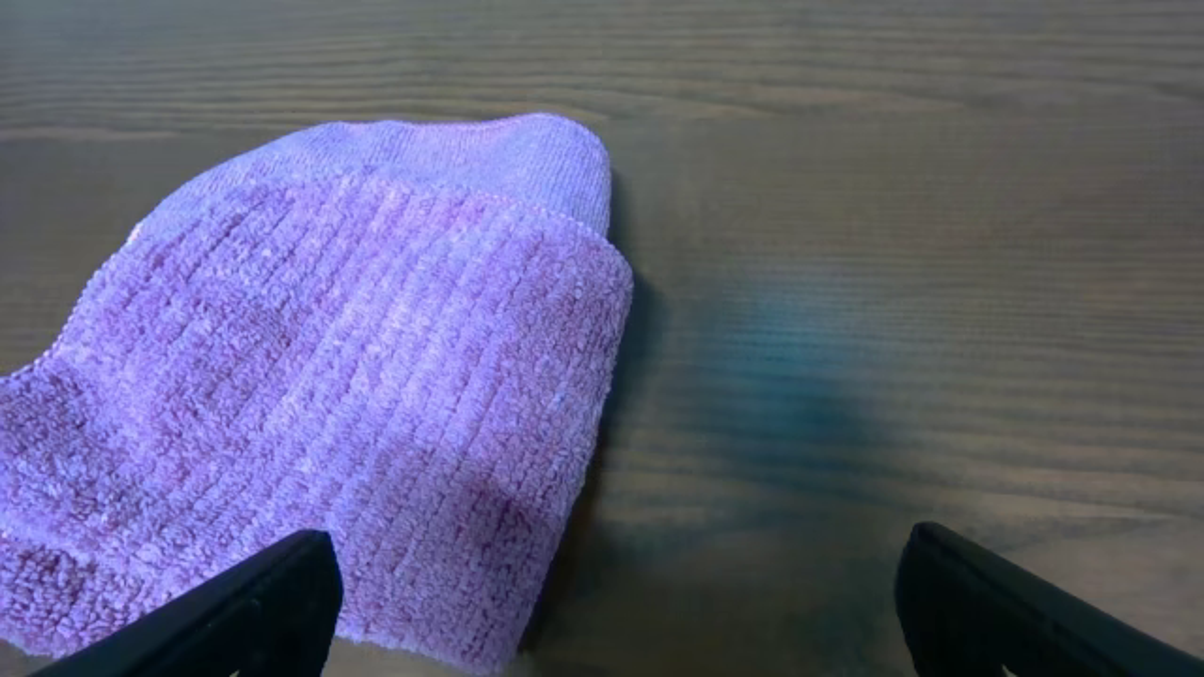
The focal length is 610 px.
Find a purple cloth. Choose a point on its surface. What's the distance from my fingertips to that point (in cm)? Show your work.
Where the fingertips would meet: at (601, 556), depth ≈ 9.5 cm
Purple cloth: at (328, 363), depth ≈ 16.1 cm
Ahead = object depth - fingertip depth = 16.1 - 9.5 = 6.6 cm
Right of the fingertips ≈ -7.3 cm
Down from the fingertips ≈ -2.7 cm
Total distance = sqrt(ahead^2 + right^2 + down^2) = sqrt(6.6^2 + (-7.3)^2 + (-2.7)^2) = 10.2 cm
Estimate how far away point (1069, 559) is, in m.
0.168
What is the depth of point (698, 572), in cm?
17.6
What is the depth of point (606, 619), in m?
0.171
